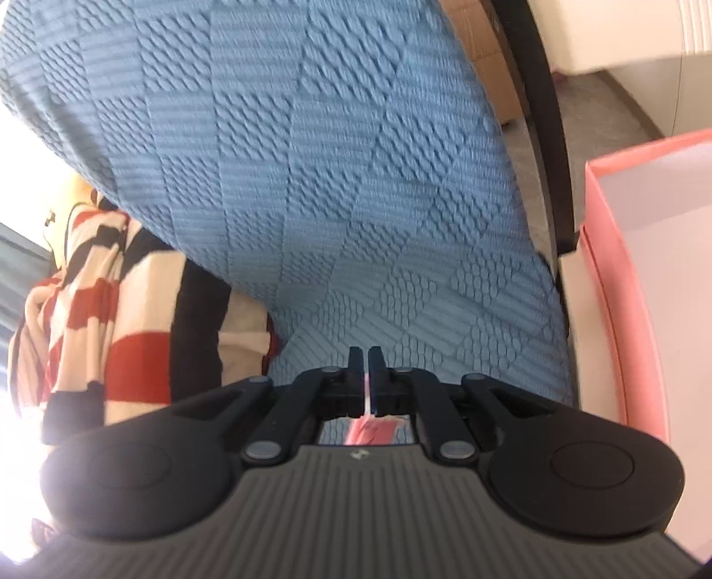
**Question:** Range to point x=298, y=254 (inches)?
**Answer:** 13.4 in

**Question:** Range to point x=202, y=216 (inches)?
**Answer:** 11.1 in

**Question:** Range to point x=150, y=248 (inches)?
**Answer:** 15.8 in

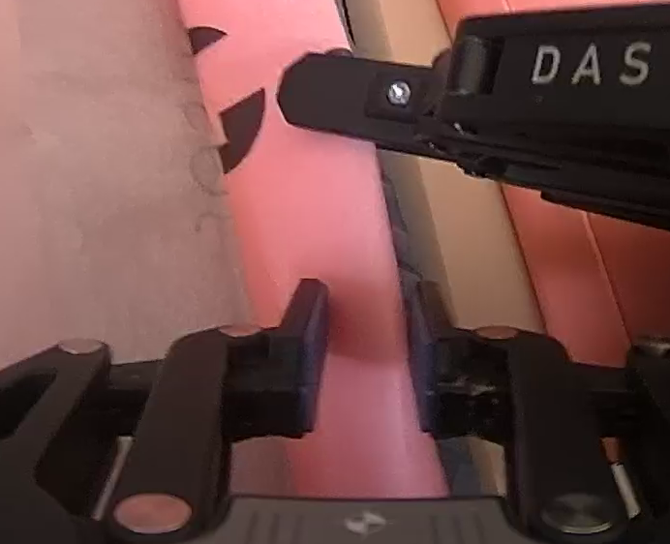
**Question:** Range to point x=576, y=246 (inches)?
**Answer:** 10.0 in

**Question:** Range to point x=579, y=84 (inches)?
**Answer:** 3.6 in

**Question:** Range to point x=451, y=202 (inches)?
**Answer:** 10.5 in

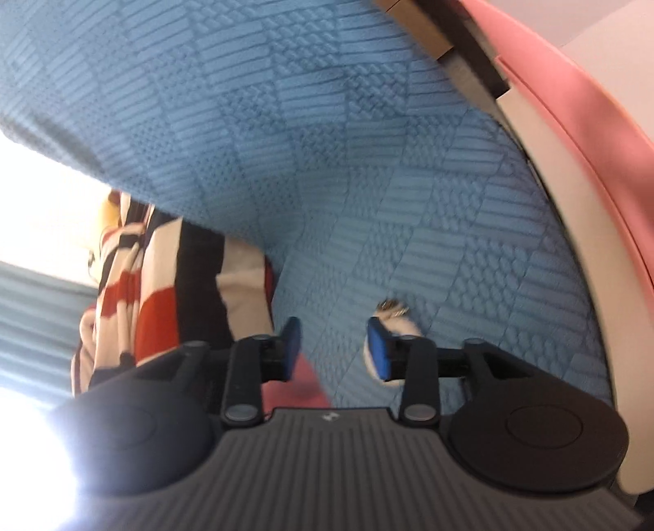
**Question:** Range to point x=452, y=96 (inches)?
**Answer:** 9.2 in

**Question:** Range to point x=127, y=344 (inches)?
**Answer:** 16.7 in

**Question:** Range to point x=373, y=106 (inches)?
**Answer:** 10.3 in

